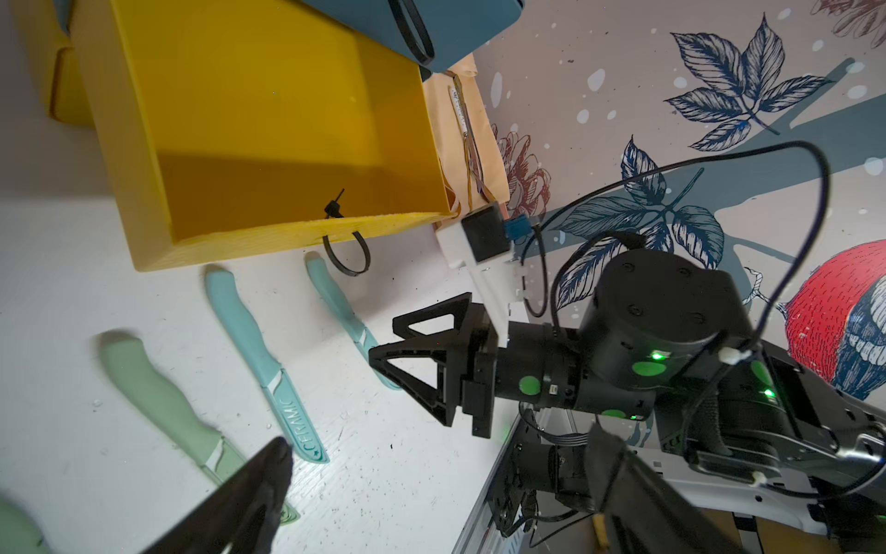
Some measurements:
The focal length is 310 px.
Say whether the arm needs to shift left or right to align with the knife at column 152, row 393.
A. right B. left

B

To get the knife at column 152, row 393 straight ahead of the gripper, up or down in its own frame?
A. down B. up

A

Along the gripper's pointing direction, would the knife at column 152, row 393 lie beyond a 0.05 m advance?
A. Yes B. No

A

